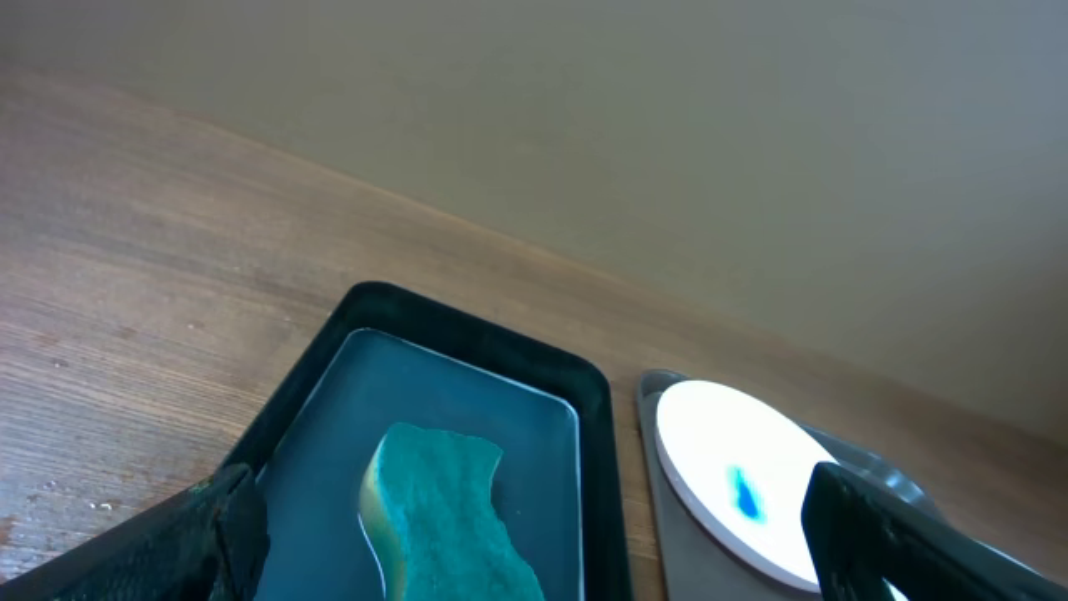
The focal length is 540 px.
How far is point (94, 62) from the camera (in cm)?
51.2
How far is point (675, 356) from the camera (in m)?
0.546
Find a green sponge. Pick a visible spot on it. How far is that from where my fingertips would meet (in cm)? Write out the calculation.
Where the fingertips would meet: pixel (529, 493), depth ≈ 9.5 cm
Green sponge: pixel (446, 556), depth ≈ 23.9 cm
Ahead = object depth − fingertip depth = 23.9 − 9.5 = 14.4 cm
Right of the fingertips ≈ -3.8 cm
Down from the fingertips ≈ 7.9 cm
Straight-line distance = √(ahead² + right² + down²) = √(14.4² + (-3.8)² + 7.9²) = 16.9 cm
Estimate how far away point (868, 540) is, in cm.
7.7
